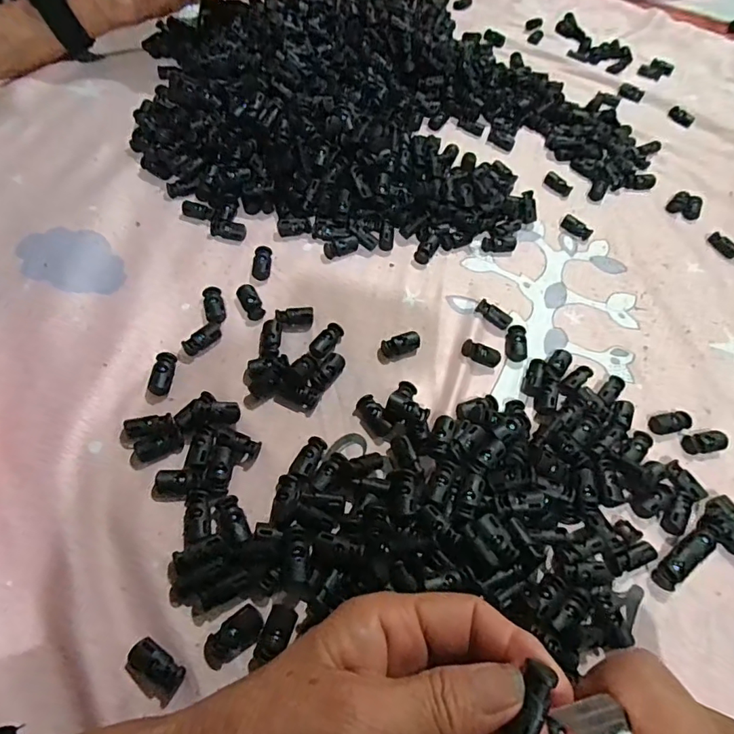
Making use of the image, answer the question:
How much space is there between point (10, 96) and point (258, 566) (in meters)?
0.469

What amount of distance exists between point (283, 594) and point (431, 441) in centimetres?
12.4

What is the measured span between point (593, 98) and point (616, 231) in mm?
203

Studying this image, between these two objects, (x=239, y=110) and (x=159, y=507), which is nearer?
(x=159, y=507)

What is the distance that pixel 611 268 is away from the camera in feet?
1.377

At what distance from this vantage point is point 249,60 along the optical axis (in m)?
0.421

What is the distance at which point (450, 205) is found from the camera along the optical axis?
415 mm

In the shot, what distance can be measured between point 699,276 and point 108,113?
1.809 feet

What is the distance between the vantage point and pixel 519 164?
1.568 feet

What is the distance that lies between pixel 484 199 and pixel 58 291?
0.339m

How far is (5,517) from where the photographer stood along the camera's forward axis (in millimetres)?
256

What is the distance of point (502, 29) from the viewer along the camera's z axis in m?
0.614

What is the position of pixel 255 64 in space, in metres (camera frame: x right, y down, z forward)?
(-0.098, -0.264, 0.419)

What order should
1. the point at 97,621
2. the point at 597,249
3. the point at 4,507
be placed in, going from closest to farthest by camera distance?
the point at 97,621
the point at 4,507
the point at 597,249

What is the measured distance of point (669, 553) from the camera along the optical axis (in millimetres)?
297

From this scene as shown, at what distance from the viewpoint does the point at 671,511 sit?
310 mm

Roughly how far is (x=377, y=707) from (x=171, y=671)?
0.411ft

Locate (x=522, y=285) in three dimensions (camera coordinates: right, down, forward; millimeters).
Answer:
(124, -66, 401)

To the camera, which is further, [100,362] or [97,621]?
[100,362]

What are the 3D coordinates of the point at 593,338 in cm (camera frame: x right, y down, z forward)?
(17.2, -2.2, 38.1)

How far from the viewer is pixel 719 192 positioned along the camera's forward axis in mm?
493

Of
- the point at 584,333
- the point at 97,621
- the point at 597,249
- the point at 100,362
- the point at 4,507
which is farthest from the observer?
the point at 597,249

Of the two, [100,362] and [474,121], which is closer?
[100,362]
